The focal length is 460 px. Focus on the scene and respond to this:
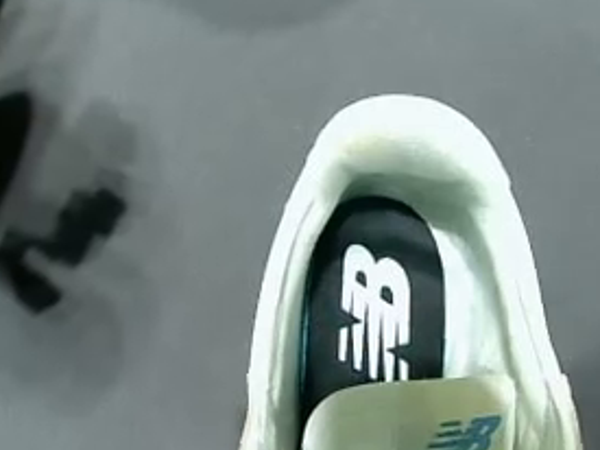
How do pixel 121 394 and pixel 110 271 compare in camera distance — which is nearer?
pixel 121 394

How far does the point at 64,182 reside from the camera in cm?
27.6

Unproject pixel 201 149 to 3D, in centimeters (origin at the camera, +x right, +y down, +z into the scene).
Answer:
(-5.7, -4.4, 26.2)

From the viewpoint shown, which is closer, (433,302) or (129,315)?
(433,302)

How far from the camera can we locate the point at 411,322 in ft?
0.577

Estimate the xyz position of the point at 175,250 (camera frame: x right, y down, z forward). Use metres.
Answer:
(-0.068, 0.012, 0.244)

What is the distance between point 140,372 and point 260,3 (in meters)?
0.244

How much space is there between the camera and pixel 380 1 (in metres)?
0.280

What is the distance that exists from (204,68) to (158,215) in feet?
0.326

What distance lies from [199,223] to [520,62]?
0.210m

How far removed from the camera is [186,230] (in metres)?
0.247

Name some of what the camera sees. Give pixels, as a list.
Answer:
- cream tongue (406, 437)

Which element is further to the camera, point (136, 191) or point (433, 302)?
point (136, 191)

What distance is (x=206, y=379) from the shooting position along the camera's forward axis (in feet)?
0.720

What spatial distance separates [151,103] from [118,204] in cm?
6.8

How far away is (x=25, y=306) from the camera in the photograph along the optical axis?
254 mm

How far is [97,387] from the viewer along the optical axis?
0.750ft

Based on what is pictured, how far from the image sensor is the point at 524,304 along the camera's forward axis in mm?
121
